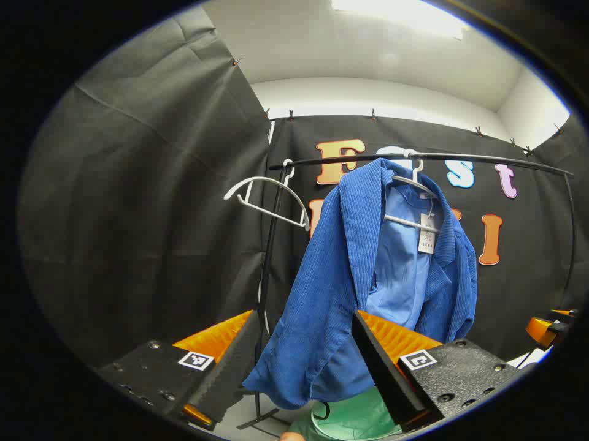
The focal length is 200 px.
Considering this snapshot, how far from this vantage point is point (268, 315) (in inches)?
37.77

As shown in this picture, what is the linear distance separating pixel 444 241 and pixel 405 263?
4.68 inches

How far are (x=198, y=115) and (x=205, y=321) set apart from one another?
89.1 centimetres

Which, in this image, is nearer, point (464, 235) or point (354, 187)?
point (354, 187)

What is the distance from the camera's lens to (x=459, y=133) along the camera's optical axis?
74.2 centimetres

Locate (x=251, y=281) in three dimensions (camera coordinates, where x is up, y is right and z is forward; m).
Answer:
(-0.346, -0.221, 0.927)

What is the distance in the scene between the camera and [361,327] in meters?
0.115

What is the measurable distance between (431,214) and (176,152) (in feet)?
2.342

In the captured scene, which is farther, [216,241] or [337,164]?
[337,164]

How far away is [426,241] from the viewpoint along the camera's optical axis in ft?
1.141

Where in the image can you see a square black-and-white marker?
[197, 360]

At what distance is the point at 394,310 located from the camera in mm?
284

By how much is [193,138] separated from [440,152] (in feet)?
3.785

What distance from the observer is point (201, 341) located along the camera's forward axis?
0.084 metres

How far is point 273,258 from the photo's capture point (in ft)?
3.295

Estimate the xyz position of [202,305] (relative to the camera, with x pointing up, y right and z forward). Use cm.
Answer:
(-37.8, -37.4, 65.1)

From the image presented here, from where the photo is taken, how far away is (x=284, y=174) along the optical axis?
54.4 cm

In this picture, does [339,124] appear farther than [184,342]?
Yes
